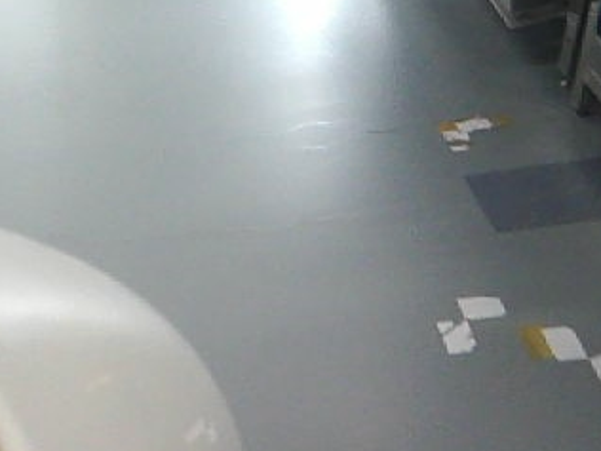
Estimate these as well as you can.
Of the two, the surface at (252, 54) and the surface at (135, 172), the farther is the surface at (252, 54).
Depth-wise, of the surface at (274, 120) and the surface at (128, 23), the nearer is the surface at (274, 120).
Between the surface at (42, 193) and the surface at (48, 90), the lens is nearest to the surface at (42, 193).
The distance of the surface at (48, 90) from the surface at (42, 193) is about 0.38 m.
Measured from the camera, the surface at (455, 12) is 2.24 m away.
